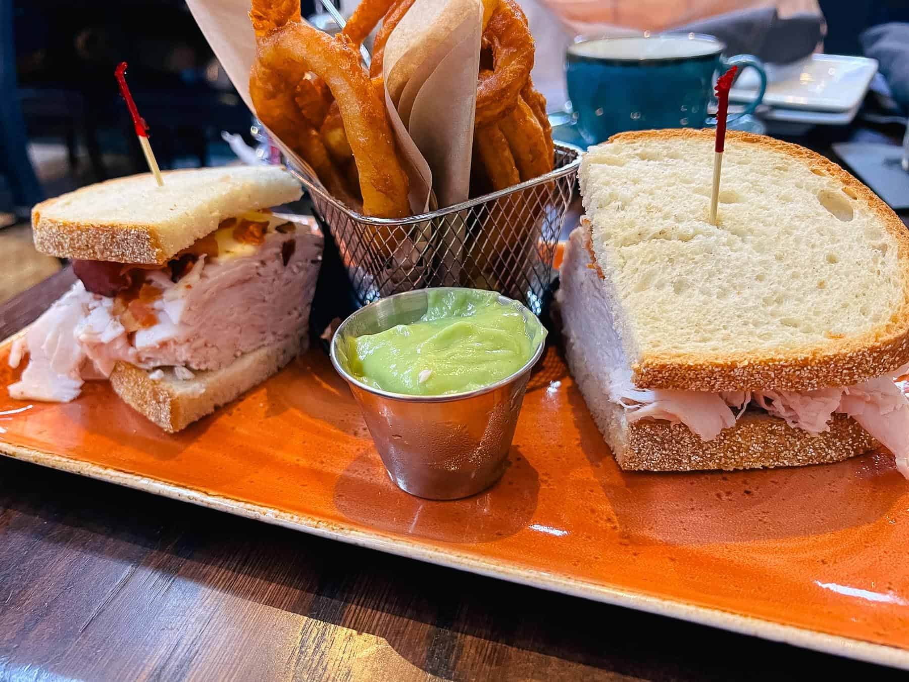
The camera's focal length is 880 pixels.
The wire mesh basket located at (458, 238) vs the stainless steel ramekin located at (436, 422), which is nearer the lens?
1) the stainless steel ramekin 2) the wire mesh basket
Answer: 1)
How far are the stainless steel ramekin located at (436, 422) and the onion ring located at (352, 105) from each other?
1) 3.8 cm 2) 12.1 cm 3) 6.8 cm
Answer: 2)
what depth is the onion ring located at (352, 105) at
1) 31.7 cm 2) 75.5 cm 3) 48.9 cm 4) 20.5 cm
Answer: 1)
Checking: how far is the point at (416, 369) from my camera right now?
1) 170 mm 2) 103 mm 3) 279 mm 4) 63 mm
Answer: 3)
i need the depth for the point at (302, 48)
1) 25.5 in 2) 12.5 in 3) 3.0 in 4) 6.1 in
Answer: 2)
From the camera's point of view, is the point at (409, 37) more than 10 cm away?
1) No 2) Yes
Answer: 2)
